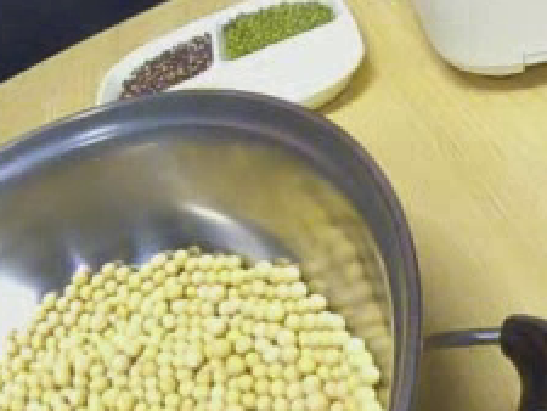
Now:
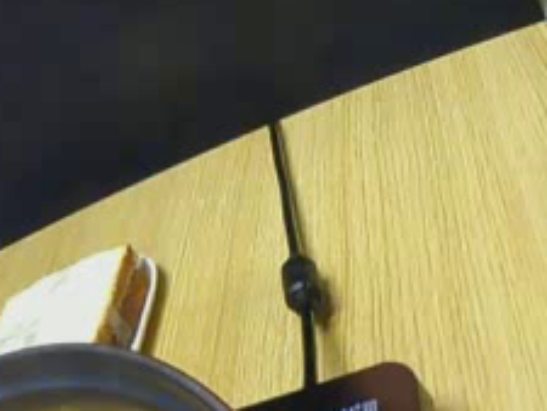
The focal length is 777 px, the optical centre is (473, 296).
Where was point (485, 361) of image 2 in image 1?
out of view
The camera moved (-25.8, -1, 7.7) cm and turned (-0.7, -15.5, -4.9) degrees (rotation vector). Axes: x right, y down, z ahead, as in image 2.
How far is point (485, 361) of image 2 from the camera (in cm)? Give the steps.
Match in image 1: out of view, so can't triangulate
Depth by eye ≈ 31.6 cm
